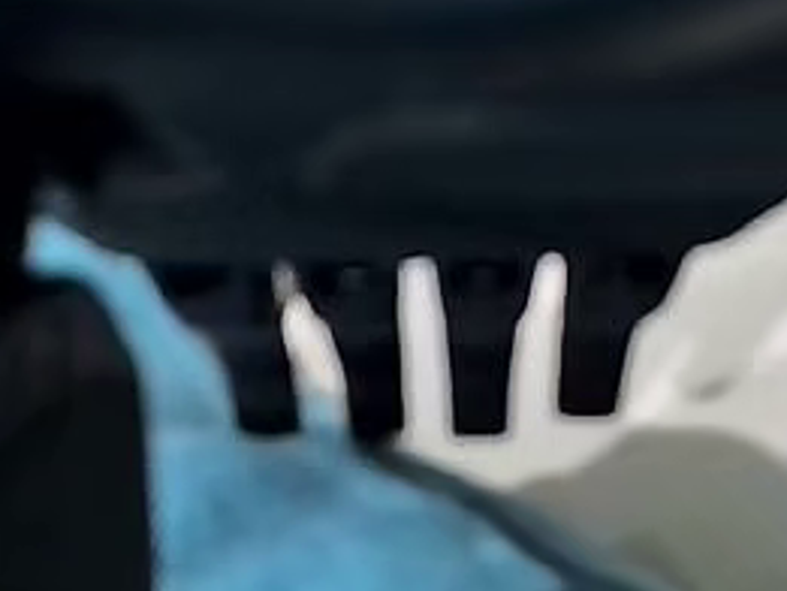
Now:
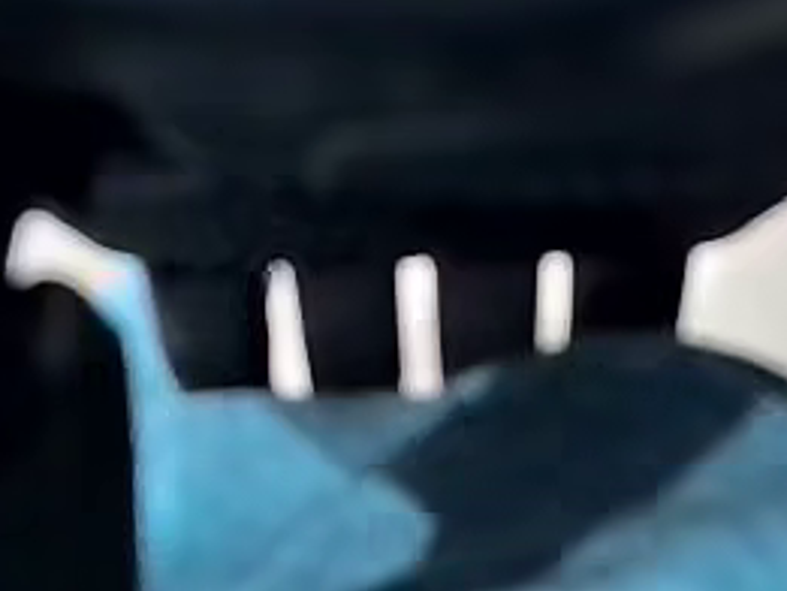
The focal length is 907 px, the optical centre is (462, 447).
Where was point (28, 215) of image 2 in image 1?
on the gripper
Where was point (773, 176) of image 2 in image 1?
on the gripper
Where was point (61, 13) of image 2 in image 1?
on the gripper
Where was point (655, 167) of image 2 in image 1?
on the gripper
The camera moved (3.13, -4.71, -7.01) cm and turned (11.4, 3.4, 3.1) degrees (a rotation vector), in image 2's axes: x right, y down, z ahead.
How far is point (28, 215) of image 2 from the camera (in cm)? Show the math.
In image 1: it moves with the camera, so can't triangulate
Estimated depth ≈ 6.6 cm
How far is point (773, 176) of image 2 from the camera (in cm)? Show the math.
In image 1: it moves with the camera, so can't triangulate
Estimated depth ≈ 6.8 cm
